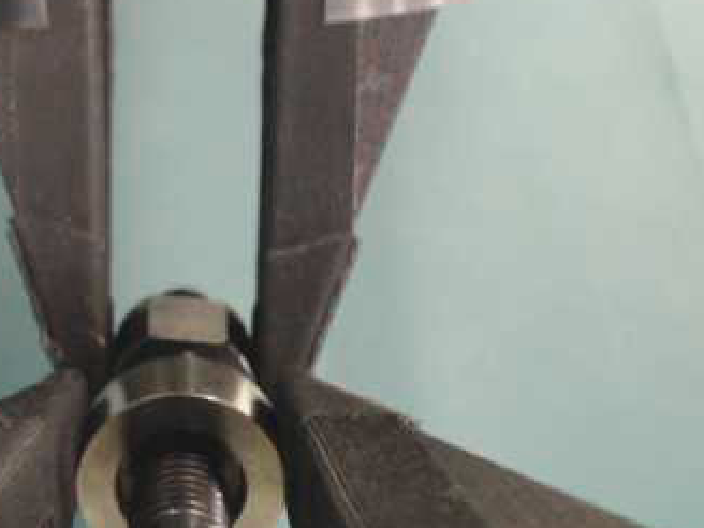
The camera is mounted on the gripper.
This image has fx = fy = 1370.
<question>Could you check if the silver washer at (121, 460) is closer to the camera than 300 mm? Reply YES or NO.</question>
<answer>YES</answer>
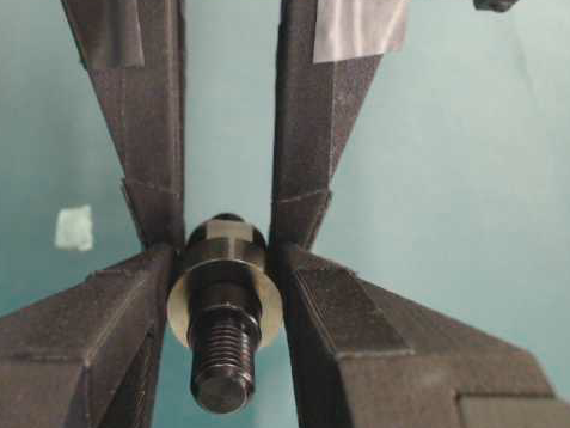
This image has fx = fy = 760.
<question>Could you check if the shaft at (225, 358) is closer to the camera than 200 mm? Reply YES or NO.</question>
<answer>YES</answer>
